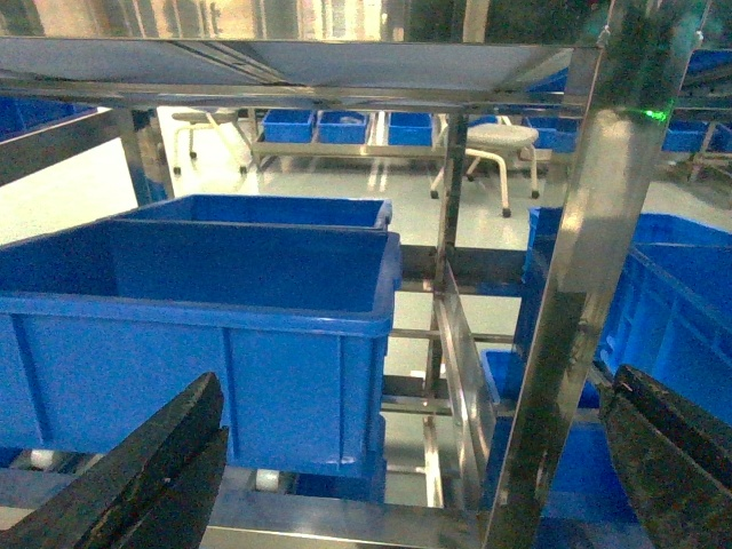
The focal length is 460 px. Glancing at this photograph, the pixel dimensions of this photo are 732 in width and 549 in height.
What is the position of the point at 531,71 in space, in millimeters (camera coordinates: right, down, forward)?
(114, -158, 339)

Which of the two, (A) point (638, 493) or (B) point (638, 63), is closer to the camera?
(A) point (638, 493)

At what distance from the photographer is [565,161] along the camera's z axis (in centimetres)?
22.9

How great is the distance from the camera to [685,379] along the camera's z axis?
450mm

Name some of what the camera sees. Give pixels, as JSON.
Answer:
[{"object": "steel post", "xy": [572, 297]}]

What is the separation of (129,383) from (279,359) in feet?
0.479

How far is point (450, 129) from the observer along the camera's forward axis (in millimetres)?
907

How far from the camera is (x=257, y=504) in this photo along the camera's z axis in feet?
1.358

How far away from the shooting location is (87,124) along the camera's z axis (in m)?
0.882

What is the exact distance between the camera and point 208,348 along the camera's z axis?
0.388m

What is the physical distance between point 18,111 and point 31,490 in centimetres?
69.8

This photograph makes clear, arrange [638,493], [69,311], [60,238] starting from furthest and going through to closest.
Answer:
1. [60,238]
2. [69,311]
3. [638,493]

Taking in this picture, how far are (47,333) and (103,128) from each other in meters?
0.681

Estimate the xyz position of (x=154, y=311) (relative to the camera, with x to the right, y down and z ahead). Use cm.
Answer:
(-17.8, 2.1, 37.2)

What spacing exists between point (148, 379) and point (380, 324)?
0.219 m

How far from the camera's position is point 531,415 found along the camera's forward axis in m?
0.299

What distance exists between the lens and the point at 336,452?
415 mm
